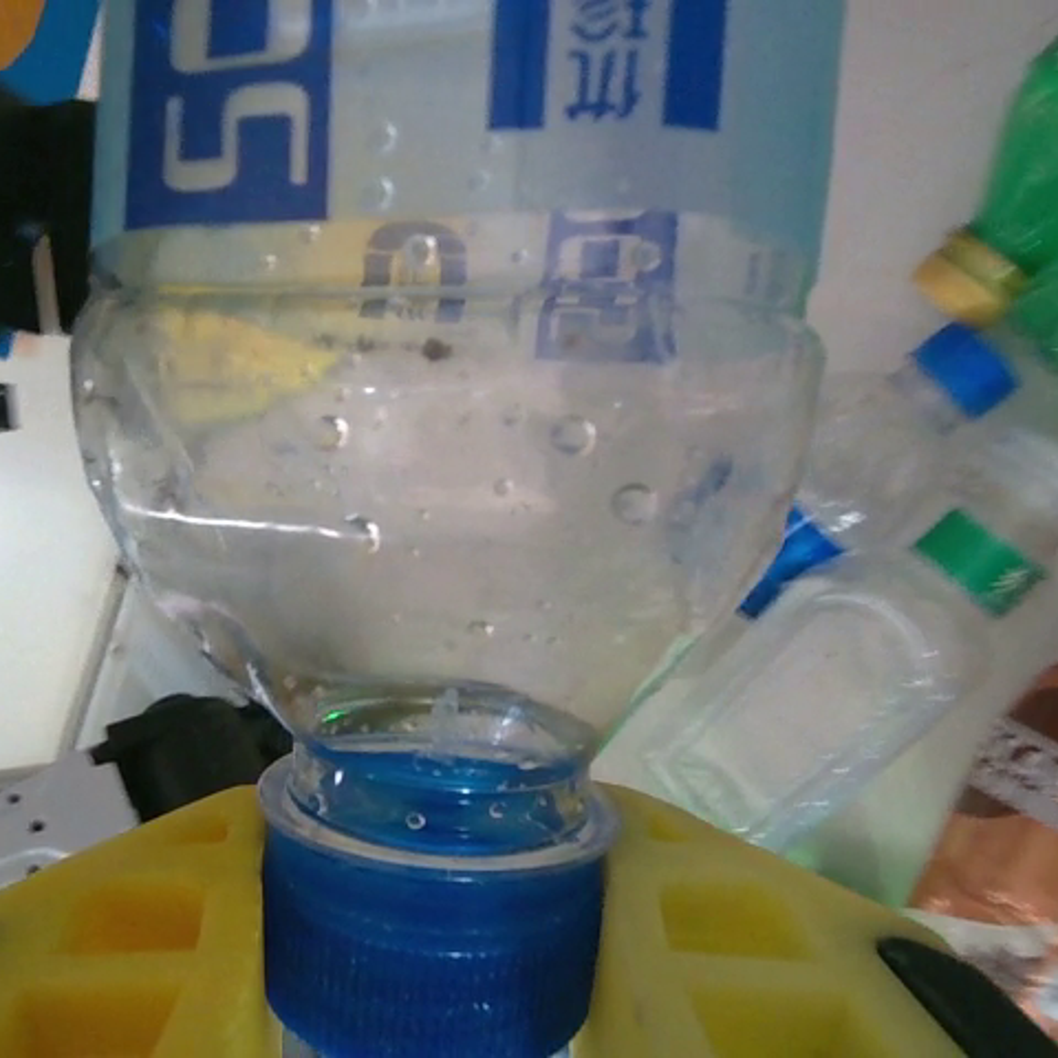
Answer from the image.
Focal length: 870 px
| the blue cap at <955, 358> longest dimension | 2.9 cm. |
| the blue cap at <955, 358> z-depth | 27.5 cm. |
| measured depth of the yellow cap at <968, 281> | 27.0 cm. |
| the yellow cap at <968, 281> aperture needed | 2.8 cm. |
